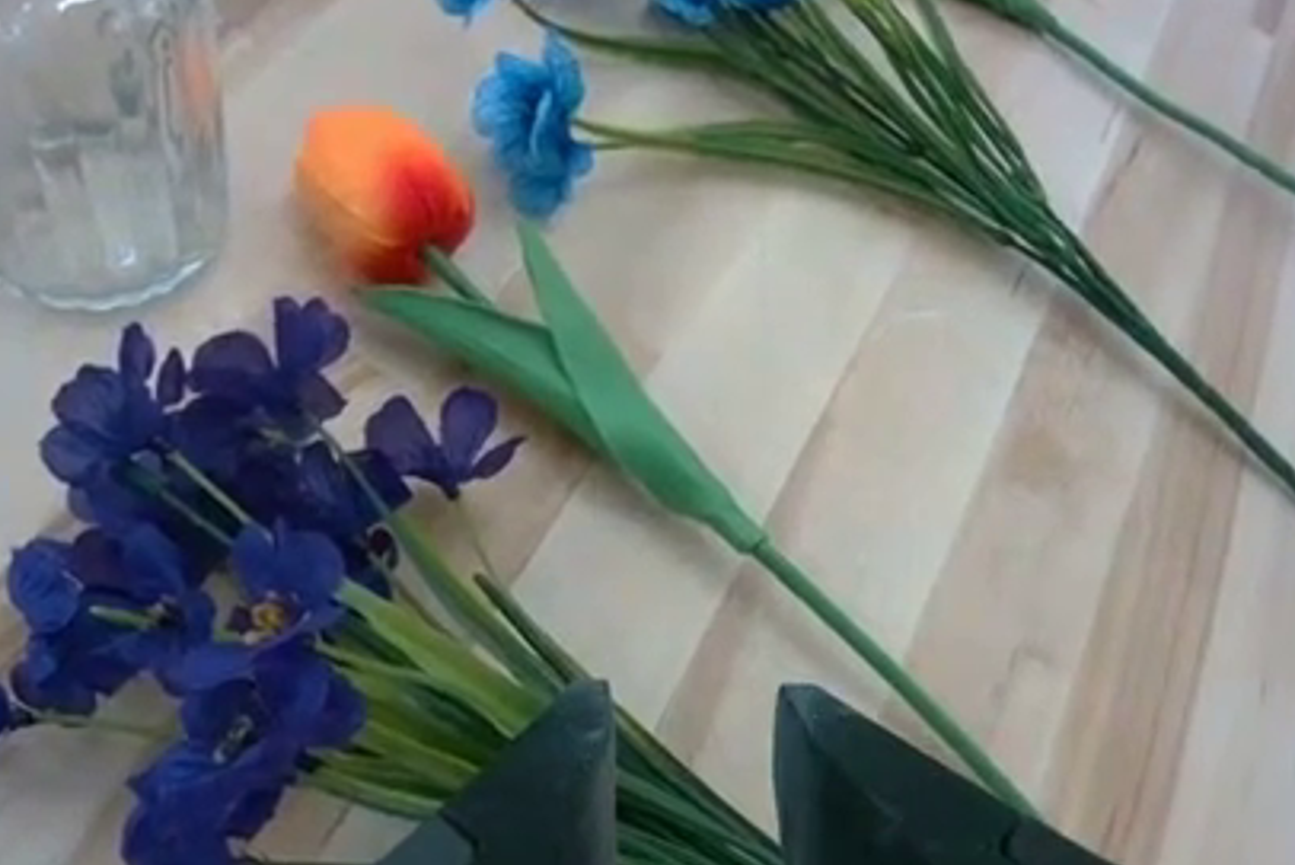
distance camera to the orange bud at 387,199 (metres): 0.234
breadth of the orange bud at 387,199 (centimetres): 3.9
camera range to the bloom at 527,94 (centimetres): 26.3
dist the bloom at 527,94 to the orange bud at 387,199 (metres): 0.056
